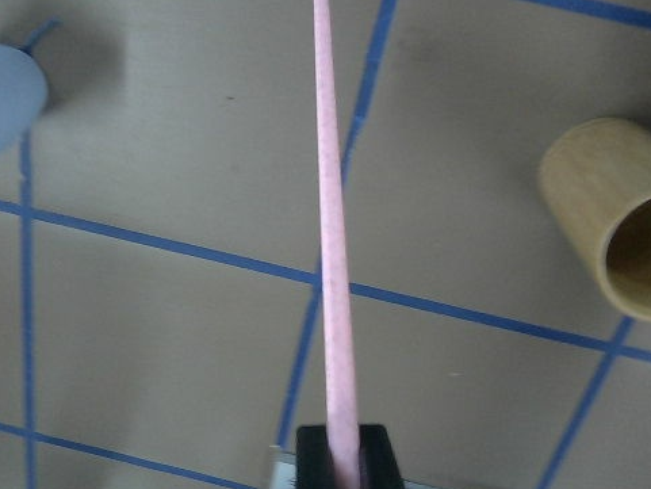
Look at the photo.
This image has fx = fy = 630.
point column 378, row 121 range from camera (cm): 44.2
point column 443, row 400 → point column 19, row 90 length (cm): 40.9
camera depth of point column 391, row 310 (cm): 51.1
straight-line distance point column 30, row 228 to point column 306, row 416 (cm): 28.9
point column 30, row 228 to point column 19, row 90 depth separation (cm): 10.5
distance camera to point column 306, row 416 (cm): 56.8
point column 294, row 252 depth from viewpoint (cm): 49.5
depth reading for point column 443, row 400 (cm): 54.6
